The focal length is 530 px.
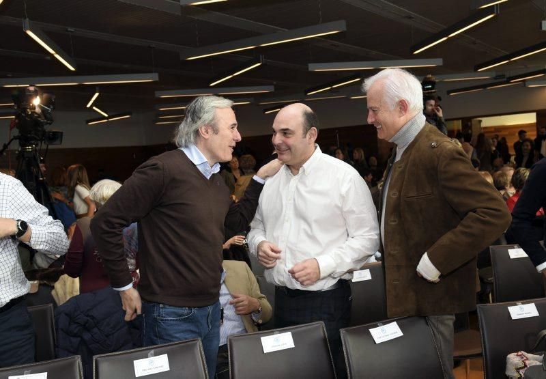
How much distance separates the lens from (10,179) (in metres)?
2.03

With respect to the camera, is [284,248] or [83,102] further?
[83,102]

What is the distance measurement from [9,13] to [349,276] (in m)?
5.57

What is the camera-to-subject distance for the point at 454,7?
7207 millimetres

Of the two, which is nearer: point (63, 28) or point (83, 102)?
point (63, 28)

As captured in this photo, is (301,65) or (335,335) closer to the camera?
(335,335)

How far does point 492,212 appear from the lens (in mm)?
1714

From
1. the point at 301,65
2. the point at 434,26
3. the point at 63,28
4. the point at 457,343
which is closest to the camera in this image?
the point at 457,343

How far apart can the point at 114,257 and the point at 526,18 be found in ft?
26.7

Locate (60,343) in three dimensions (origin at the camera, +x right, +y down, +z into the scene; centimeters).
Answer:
(-107, 77, 267)

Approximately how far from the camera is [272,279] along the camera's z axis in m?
2.26

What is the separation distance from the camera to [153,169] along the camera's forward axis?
1.91 metres

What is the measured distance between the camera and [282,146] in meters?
2.20

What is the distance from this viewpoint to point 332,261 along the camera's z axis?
6.75ft

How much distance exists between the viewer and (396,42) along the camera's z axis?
925 centimetres

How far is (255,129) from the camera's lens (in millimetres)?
18016

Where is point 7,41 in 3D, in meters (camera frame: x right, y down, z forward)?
(-3.72, -2.07, 7.44)

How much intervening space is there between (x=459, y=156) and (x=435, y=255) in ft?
1.12

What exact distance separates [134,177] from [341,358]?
1188mm

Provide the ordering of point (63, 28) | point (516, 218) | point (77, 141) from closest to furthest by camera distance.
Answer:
point (516, 218) < point (63, 28) < point (77, 141)

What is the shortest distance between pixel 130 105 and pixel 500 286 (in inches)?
558

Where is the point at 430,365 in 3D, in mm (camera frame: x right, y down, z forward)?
(589, 656, 1983)

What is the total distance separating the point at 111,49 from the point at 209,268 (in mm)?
7186
